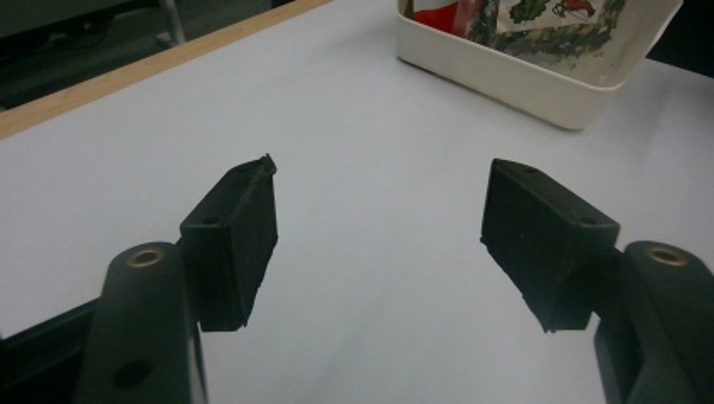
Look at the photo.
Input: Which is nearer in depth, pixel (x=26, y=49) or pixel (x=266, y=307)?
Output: pixel (x=266, y=307)
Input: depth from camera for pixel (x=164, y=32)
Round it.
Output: about 179 centimetres
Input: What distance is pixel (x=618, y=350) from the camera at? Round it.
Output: about 7 centimetres
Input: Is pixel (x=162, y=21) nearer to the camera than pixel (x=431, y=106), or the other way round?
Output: pixel (x=431, y=106)
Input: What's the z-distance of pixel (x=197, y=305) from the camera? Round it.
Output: about 7 centimetres
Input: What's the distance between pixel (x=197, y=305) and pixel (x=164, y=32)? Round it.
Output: about 213 centimetres
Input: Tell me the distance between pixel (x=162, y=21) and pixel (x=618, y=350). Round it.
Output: about 241 centimetres
